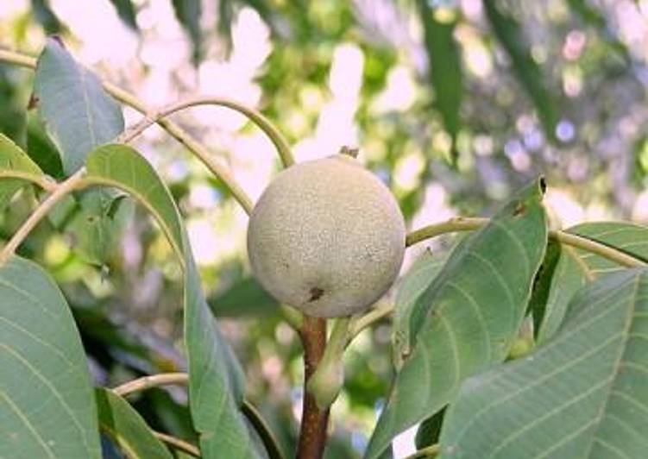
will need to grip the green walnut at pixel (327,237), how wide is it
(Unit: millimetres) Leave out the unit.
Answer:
45
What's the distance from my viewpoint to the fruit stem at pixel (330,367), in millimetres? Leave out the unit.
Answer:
603
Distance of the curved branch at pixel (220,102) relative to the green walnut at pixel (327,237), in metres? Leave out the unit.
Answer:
0.066
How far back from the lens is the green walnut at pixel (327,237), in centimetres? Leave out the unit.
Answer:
60.0
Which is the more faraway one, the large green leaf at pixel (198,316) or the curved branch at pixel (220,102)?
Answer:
curved branch
